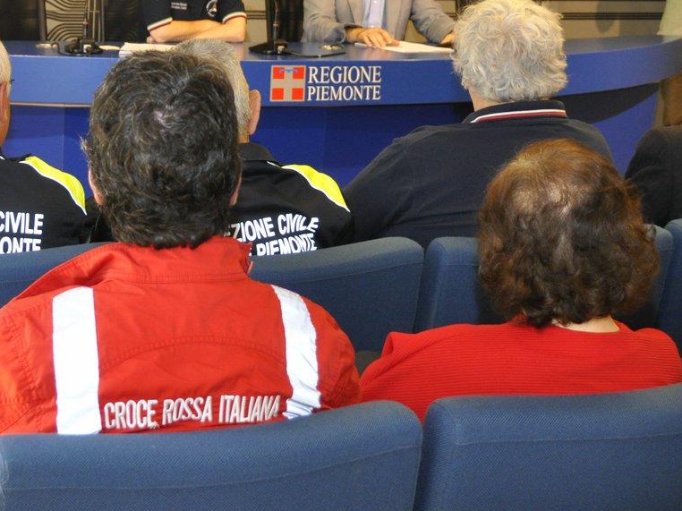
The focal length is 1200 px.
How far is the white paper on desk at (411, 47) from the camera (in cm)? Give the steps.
Edges: (387, 46), (449, 52)
Real span: about 23.6 cm
Span in pixels = sqrt((449 - 387)^2 + (52 - 46)^2) = 62 px
Depth = focal length * real span / span in pixels = 1200 * 23.6 / 62 = 456.8 cm
